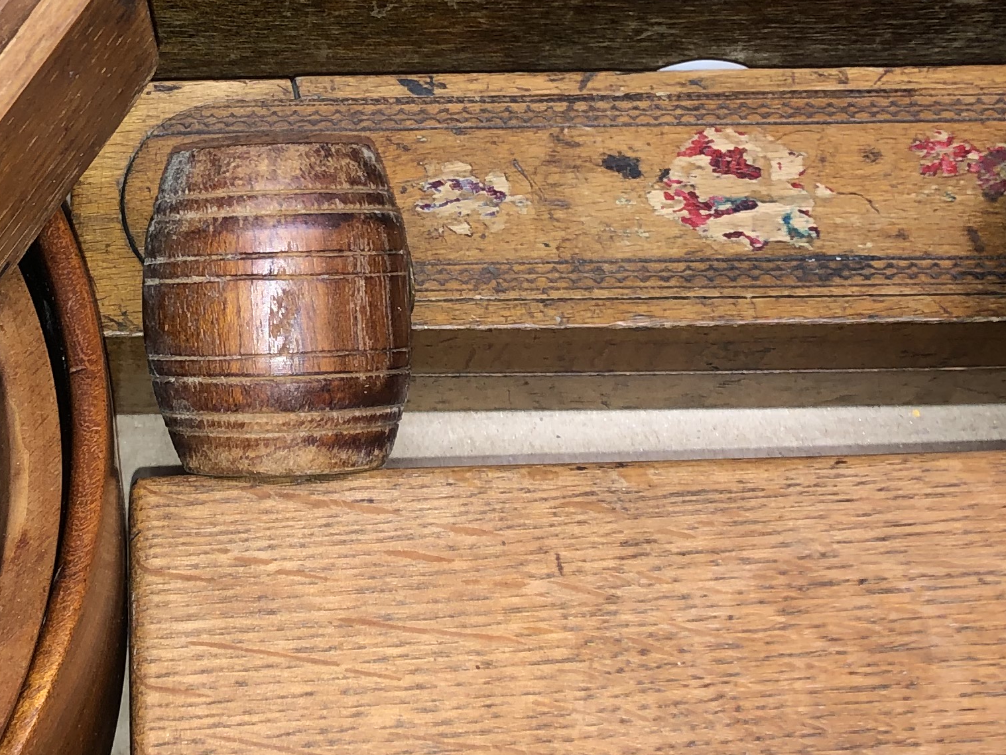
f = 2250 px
<question>Tell me how wide the small wooden barrel is. No need to be exact.</question>
<answer>45mm</answer>
